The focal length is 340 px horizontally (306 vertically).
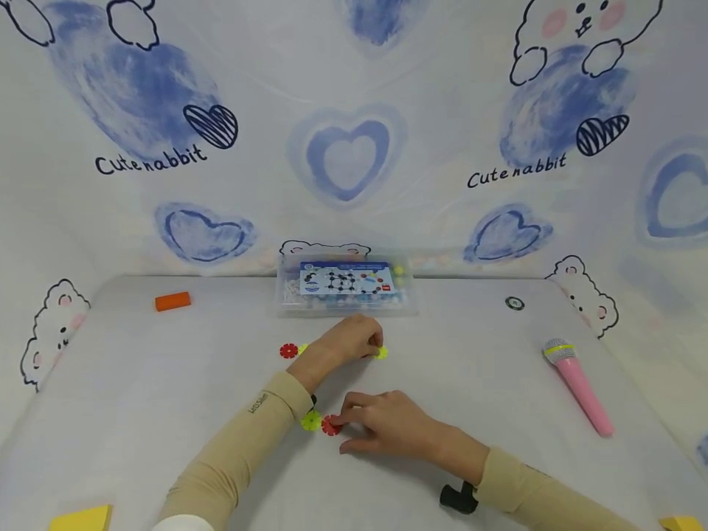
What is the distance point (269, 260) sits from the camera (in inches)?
28.76

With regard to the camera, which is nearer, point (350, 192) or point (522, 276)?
point (350, 192)

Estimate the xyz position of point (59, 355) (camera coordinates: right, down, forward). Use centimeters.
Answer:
(-49.6, 16.8, 55.9)

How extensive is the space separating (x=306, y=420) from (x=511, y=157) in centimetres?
59.8

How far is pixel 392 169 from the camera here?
57.0cm

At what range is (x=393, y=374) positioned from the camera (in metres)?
0.599

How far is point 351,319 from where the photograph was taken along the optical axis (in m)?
0.561

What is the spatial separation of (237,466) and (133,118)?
1.606ft

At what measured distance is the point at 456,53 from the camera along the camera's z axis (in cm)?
46.3

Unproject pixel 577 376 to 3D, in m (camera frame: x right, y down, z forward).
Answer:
(0.381, 0.211, 0.595)

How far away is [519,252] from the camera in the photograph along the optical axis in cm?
79.9

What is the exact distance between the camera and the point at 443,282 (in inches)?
30.42

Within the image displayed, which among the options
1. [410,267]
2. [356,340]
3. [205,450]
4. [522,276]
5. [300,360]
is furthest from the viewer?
[522,276]

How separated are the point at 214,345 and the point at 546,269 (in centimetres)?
75.8

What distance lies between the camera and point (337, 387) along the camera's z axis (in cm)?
56.1

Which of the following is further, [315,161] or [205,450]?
[315,161]

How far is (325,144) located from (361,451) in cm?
48.1

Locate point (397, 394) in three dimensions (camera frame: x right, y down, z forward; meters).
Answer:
(0.063, 0.207, 0.494)

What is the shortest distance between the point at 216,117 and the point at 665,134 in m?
0.681

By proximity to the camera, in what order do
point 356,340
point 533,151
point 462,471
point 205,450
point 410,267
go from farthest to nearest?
point 410,267
point 533,151
point 356,340
point 462,471
point 205,450

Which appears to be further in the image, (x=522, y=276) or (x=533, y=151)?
(x=522, y=276)

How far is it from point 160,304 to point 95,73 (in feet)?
1.399

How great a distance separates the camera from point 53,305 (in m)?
0.548
